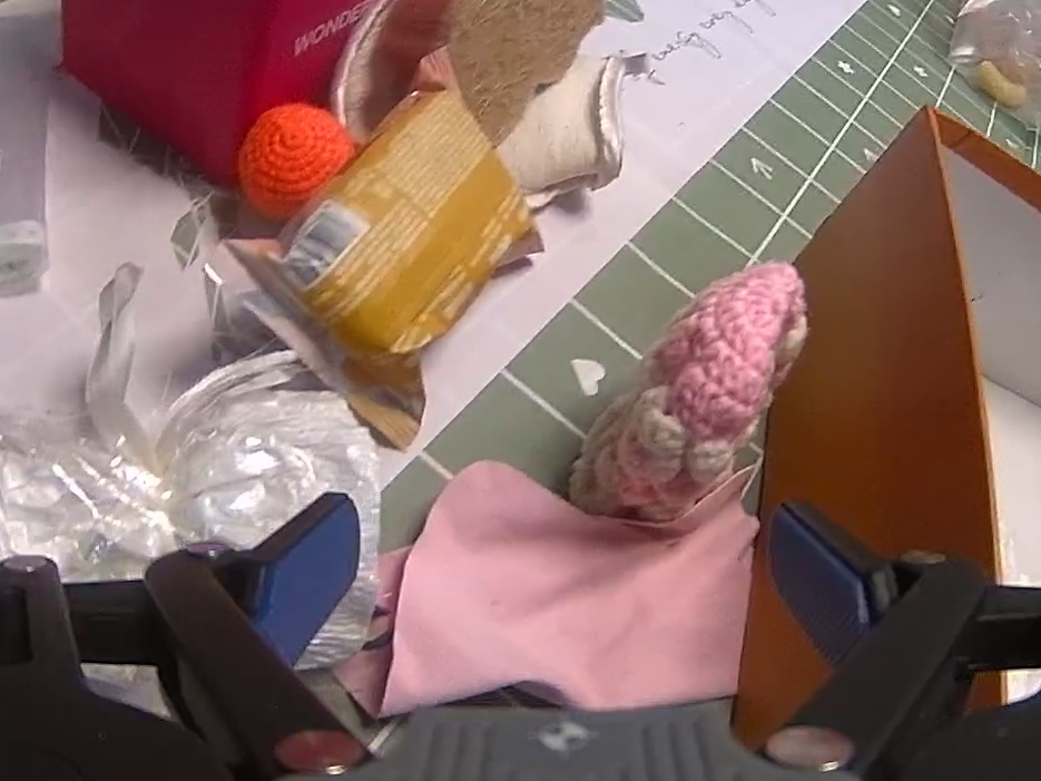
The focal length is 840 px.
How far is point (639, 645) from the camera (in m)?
0.253
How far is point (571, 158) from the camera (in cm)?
34.6
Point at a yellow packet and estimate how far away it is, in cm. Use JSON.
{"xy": [391, 253], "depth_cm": 24.5}
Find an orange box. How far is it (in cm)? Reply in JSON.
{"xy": [1010, 415], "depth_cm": 39.8}
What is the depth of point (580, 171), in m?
0.348
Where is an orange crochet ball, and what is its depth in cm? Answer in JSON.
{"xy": [292, 147], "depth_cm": 26.9}
